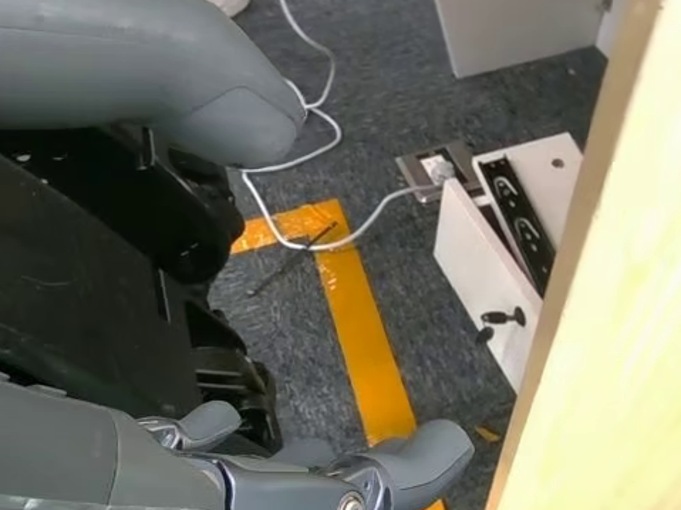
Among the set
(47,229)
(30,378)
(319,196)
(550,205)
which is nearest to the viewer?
(30,378)

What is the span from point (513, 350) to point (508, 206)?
6.77 inches

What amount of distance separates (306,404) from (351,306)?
0.517ft

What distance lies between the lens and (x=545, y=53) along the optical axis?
116.1cm

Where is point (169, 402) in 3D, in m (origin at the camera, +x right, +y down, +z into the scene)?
(-0.070, 0.060, 0.243)

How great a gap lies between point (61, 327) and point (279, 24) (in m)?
1.253

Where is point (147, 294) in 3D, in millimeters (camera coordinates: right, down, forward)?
(-88, 18, 273)

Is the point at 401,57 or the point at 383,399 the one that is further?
the point at 401,57

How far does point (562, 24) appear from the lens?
3.671ft

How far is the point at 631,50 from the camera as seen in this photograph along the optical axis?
18.3 cm

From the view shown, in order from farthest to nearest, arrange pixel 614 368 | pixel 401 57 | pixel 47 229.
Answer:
pixel 401 57
pixel 614 368
pixel 47 229

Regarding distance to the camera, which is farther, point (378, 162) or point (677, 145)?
point (378, 162)

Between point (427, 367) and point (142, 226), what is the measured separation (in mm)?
487

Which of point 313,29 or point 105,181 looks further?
point 313,29

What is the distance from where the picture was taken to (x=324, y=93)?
1170 millimetres

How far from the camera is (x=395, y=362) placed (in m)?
0.791

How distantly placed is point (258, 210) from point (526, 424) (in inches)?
27.27

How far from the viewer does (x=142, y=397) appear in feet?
0.748

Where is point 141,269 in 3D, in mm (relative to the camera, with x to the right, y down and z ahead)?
(-93, 7, 279)

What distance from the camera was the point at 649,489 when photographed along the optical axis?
1.736 feet

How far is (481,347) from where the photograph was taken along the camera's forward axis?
79.5cm

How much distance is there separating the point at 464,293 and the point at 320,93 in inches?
21.23

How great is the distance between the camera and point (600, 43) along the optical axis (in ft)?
3.834
